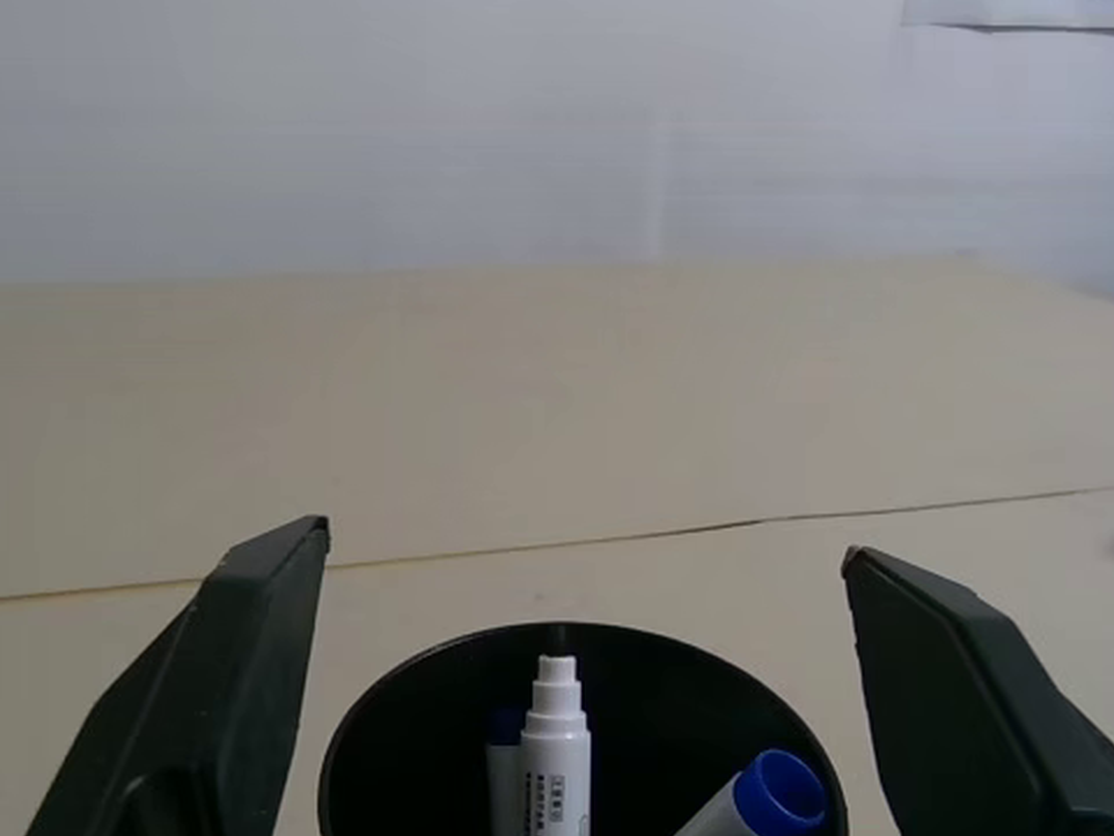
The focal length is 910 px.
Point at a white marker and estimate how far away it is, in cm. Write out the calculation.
Pixel: (552, 744)
Endpoints: (525, 799), (590, 800)
Span in pixels = sqrt((590 - 525)^2 + (800 - 799)^2) = 65 px
Real span ≈ 1.2 cm
Depth = focal length * real span / span in pixels = 910 * 1.2 / 65 = 16.8 cm
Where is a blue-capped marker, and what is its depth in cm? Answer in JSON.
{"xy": [770, 804], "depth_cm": 14.2}
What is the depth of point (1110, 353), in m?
0.664
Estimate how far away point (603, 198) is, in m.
0.966
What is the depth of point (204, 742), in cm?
8.1
